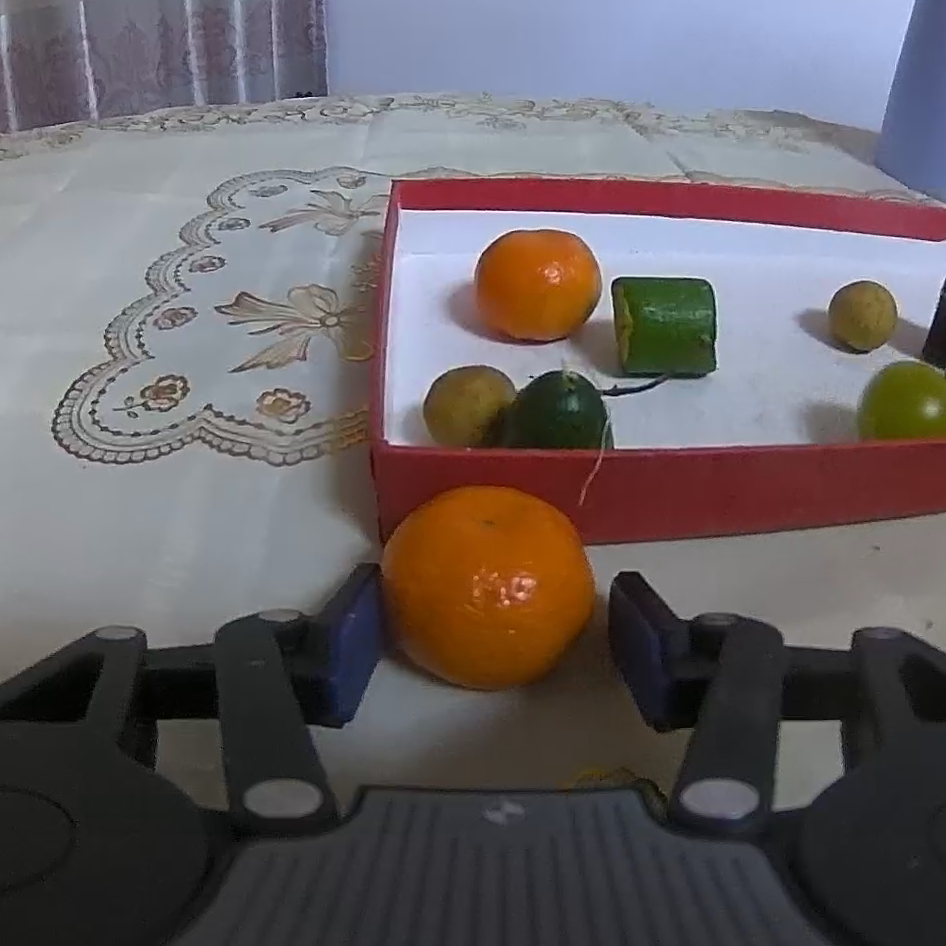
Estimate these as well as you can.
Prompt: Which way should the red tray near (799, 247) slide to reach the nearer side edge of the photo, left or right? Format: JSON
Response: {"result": "right"}

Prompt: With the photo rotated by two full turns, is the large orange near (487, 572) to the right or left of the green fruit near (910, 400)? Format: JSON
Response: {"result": "left"}

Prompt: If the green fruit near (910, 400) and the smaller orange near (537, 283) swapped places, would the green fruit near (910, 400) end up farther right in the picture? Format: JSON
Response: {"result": "no"}

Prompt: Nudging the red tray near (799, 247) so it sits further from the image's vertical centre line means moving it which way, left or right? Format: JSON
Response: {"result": "right"}

